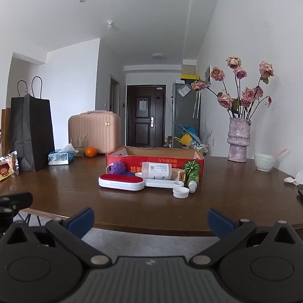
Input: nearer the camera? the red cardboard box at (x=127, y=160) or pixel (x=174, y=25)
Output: The red cardboard box at (x=127, y=160).
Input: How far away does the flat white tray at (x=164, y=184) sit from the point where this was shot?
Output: Approx. 45.3 cm.
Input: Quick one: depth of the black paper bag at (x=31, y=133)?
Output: Approx. 57.8 cm.
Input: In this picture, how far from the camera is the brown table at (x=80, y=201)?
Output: Approx. 37.1 cm.
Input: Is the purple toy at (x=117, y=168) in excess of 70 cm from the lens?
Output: No.
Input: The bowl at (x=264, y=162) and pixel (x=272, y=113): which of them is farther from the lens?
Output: Pixel (x=272, y=113).
